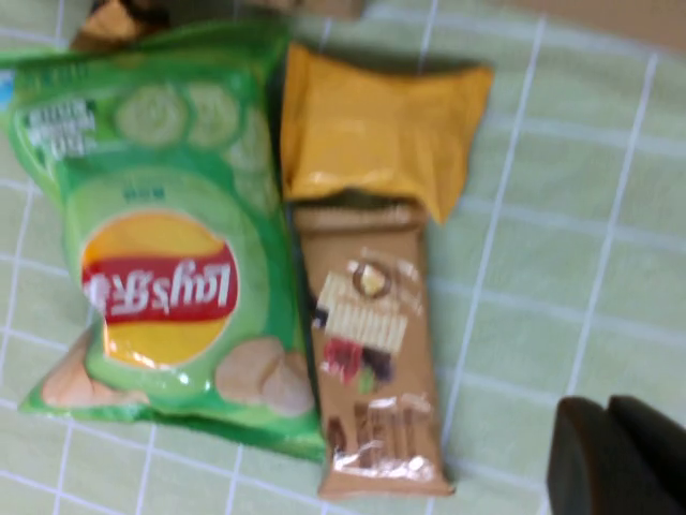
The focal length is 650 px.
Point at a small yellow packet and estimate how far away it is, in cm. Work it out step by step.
Location: (372, 133)
Edges: (282, 123), (469, 145)
Size in pixels = √((469 − 282)² + (145 − 123)²) = 188 px
Actual size ≈ 8.4 cm
Depth = focal length × actual size / size in pixels = 650 × 8.4 / 188 = 29.0 cm
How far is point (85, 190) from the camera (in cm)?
25.7
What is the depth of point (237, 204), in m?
0.270
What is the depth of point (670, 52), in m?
0.277
